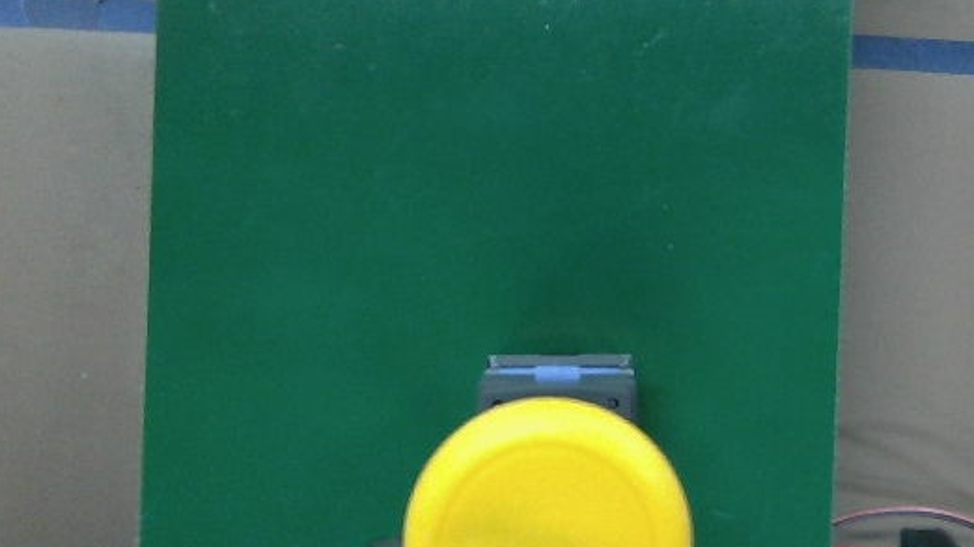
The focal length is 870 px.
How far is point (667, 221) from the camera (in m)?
0.19
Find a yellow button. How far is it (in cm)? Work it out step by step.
Location: (551, 534)
Edge pixels: (403, 544), (691, 544)
Size in the image = 691 - 403 = 288 px
Actual size: about 4.3 cm
Depth = focal length * actual size / size in the image = 870 * 4.3 / 288 = 13.0 cm
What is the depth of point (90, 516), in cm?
25.5
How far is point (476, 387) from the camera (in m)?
0.18
